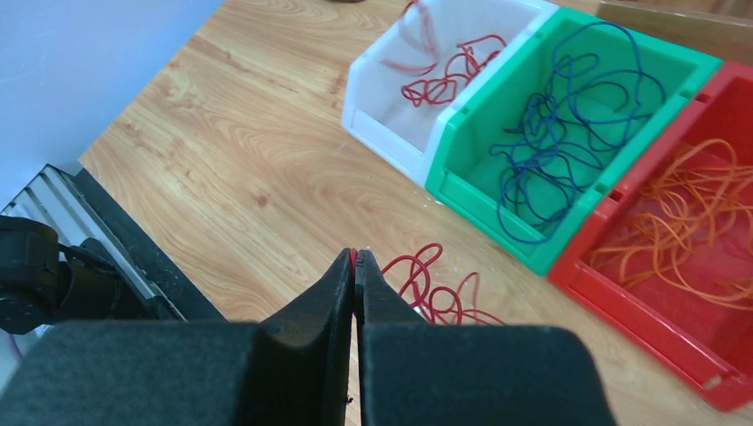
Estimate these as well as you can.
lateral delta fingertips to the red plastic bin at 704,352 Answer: Something like 7.7 inches right.
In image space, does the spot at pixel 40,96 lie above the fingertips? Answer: Yes.
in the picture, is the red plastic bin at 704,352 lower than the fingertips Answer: Yes.
